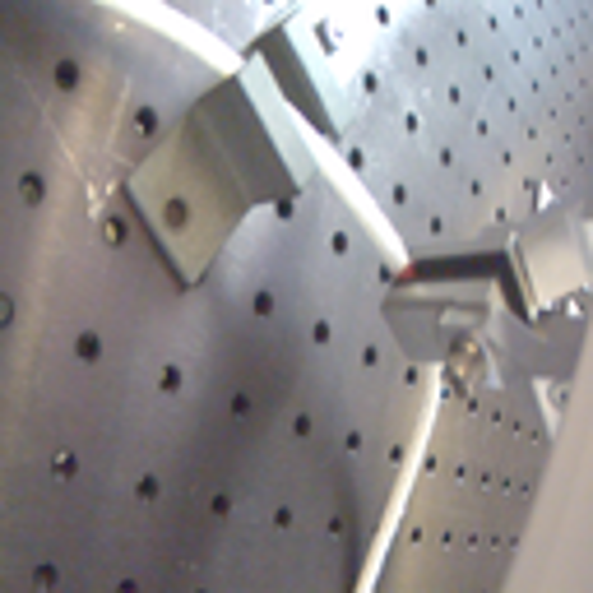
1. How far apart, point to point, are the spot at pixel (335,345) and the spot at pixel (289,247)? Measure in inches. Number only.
1.3
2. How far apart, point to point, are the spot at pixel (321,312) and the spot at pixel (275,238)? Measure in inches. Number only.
1.0
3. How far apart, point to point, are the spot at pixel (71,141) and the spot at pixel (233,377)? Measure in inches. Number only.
2.8
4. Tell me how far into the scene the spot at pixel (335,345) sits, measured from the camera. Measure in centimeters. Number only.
17.1
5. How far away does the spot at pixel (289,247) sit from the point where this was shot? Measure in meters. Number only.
0.158
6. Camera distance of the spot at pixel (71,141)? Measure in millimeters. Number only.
116
